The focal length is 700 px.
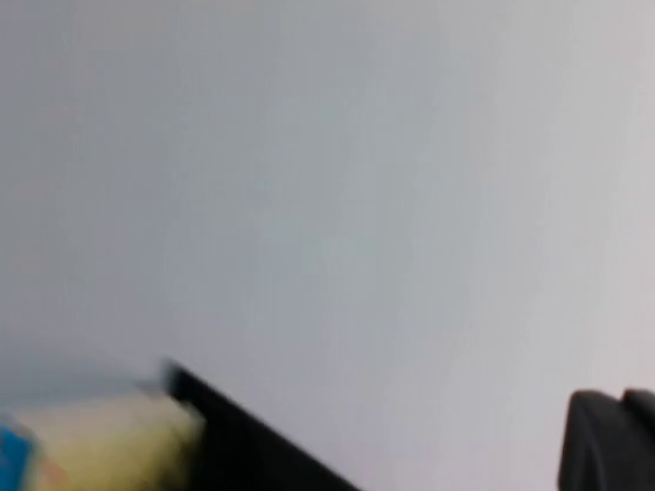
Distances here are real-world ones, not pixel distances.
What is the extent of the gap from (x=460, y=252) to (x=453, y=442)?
147 mm

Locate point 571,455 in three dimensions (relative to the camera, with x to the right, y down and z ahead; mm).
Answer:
(38, 33, 111)

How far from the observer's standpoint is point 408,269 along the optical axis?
0.519 meters

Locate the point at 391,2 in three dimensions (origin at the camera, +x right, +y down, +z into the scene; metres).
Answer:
(0.044, -0.167, 0.486)

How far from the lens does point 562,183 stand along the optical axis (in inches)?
20.34

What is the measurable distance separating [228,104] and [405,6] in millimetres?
139

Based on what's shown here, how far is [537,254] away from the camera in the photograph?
523 millimetres

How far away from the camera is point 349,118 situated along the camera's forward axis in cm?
49.8

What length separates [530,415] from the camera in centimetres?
54.0

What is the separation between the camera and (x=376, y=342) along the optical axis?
1.725 ft

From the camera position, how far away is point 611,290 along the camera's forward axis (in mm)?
531

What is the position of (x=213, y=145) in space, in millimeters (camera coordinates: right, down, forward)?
(-80, -70, 493)

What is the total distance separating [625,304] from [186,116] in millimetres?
351

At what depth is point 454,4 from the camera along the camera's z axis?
0.490 meters

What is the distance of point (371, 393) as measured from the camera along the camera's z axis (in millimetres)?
532

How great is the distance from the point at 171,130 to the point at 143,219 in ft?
0.219

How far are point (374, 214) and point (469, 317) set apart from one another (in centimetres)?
10.7

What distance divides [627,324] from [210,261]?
315 millimetres
